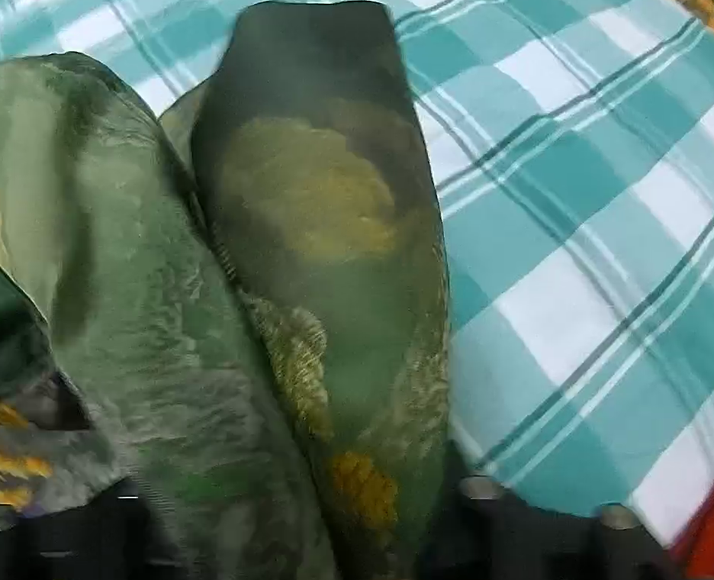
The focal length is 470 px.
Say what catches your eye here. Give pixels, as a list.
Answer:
- green printed cloth [233, 262]

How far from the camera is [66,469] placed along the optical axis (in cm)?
21.7

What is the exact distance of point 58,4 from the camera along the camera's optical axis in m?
0.435

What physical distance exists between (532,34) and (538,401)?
1.214ft

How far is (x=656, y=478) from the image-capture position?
10.62 inches

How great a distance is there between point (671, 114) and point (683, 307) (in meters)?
0.223

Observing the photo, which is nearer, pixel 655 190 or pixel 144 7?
pixel 655 190

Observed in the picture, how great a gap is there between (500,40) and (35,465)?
20.90 inches

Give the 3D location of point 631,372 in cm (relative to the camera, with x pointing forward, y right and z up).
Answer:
(29.7, 20.0, -6.0)

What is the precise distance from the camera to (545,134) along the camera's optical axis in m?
0.369

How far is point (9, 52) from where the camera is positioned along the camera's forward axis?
1.329 ft

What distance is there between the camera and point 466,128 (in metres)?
0.370

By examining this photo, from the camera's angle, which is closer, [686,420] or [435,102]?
[686,420]

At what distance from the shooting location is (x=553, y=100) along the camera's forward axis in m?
0.387

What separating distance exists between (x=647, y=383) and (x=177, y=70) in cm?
48.1

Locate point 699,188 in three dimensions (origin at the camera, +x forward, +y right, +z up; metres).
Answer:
(0.356, 0.332, 0.092)

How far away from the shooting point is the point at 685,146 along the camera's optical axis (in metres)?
0.374

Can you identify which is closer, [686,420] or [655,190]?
[686,420]
